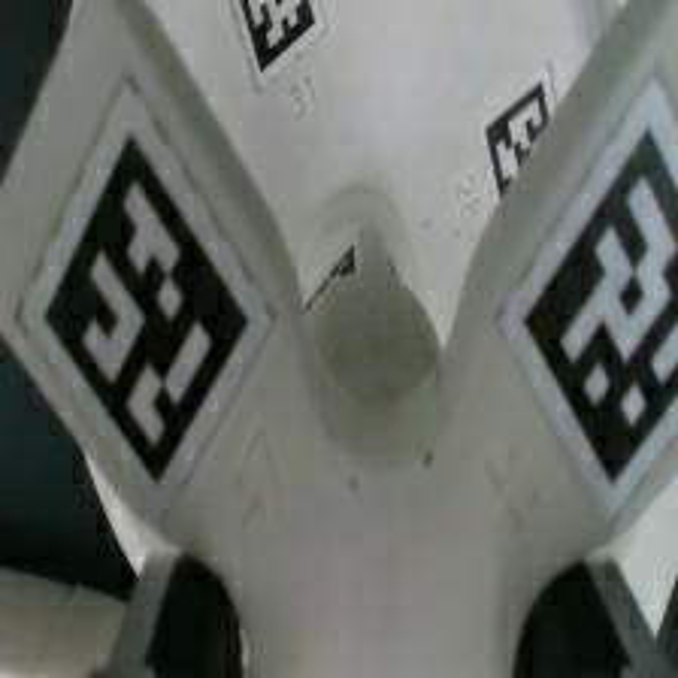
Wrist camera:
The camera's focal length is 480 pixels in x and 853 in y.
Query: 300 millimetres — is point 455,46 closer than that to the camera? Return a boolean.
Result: True
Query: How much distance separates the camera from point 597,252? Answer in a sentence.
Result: Point 597,252 sits about 57 millimetres away.
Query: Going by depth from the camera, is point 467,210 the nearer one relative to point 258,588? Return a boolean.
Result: False
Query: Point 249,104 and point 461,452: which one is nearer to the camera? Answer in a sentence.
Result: Point 461,452 sits closer.
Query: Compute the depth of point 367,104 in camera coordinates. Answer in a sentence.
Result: Its depth is about 161 millimetres.
